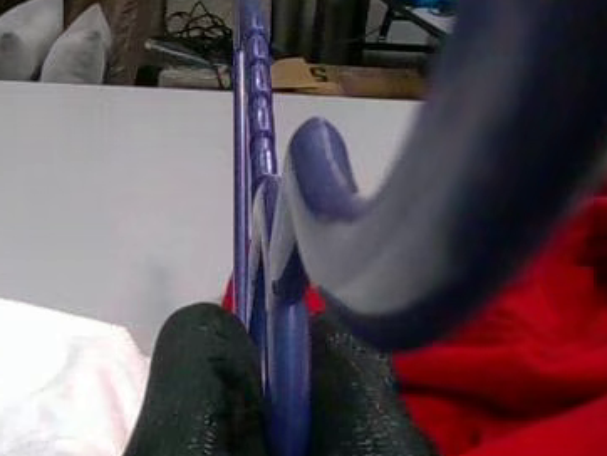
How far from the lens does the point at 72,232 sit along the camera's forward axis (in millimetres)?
417

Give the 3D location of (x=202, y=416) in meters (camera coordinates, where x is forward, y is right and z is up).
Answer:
(0.064, -0.010, -0.018)

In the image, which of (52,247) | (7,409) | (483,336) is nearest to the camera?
(7,409)

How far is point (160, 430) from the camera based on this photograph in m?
0.063

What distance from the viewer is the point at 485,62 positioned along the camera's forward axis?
0.068m

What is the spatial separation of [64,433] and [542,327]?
0.214m

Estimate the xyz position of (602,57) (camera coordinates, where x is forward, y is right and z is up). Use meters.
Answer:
(0.066, 0.026, 0.015)

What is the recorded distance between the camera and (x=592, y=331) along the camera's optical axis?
0.335m

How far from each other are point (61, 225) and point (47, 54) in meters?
1.037

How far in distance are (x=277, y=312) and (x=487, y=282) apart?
22 millimetres

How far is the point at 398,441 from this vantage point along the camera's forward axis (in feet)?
0.222

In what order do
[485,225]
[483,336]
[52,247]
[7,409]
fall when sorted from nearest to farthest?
[485,225], [7,409], [483,336], [52,247]

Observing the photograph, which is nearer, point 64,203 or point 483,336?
point 483,336

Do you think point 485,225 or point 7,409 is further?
point 7,409

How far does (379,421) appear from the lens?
69mm

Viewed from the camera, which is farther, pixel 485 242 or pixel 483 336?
pixel 483 336

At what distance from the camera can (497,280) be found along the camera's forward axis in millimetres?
70

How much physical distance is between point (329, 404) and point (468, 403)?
0.213m

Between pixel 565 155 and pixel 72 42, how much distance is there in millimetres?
1345

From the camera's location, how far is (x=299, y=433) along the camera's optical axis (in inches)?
2.66

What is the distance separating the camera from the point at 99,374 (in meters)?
0.238

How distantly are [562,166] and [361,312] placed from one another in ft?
0.075

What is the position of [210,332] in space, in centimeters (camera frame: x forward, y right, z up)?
(7.7, -1.1, -1.2)
